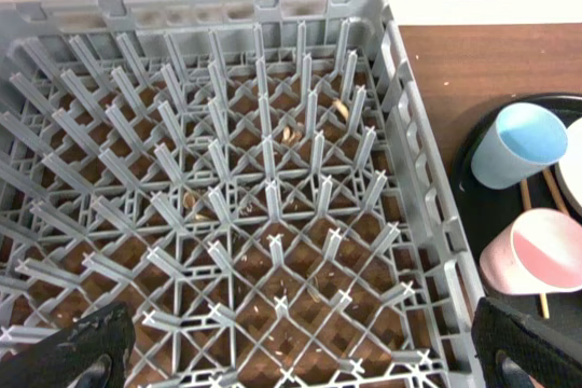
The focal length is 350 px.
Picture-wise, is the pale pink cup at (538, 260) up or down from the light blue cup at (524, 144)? Down.
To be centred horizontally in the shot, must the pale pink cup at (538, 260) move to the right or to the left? Left.
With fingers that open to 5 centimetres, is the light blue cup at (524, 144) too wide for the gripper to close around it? Yep.
